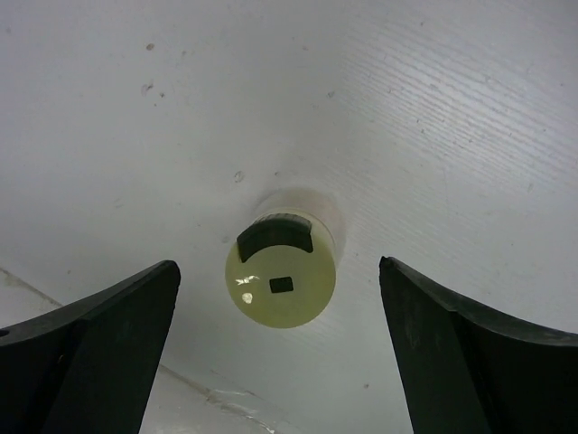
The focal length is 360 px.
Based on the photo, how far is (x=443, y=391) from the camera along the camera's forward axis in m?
0.09

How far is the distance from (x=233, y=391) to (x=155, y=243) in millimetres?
128

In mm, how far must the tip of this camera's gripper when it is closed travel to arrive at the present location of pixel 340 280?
115

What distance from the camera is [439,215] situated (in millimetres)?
242

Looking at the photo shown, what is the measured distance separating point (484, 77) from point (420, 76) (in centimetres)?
4.1

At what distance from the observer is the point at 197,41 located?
9.51 inches

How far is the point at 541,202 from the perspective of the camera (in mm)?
235

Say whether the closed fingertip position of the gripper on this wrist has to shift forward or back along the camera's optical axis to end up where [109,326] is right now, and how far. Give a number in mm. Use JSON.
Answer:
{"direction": "back", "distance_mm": 57}

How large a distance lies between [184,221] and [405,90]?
0.582ft

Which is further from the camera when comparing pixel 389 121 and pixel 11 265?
pixel 11 265

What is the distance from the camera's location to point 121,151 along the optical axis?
0.840ft

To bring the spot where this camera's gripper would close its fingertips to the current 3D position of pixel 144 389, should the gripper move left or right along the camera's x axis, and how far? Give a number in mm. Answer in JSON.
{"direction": "left", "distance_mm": 42}

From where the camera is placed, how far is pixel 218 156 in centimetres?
25.0

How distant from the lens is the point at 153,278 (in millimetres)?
121

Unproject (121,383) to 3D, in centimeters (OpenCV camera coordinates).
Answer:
(-4.7, 4.6, 9.8)

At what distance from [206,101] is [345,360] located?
0.21m

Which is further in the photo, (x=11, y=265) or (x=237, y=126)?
(x=11, y=265)

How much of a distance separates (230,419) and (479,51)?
314 millimetres

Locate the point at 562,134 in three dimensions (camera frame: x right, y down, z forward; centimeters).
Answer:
(17.6, -5.5, 22.9)

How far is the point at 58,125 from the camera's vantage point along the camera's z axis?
25.7cm

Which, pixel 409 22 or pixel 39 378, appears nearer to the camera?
pixel 39 378

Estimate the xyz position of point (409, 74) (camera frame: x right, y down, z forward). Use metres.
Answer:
(0.078, -0.095, 0.233)

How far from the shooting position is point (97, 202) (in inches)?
10.34

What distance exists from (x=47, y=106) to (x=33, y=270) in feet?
0.41

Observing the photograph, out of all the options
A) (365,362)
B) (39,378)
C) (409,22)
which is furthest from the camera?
(365,362)

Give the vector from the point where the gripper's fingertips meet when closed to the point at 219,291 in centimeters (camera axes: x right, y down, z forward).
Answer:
(-4.7, 3.4, 11.4)

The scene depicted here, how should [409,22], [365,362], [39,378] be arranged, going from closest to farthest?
[39,378], [409,22], [365,362]
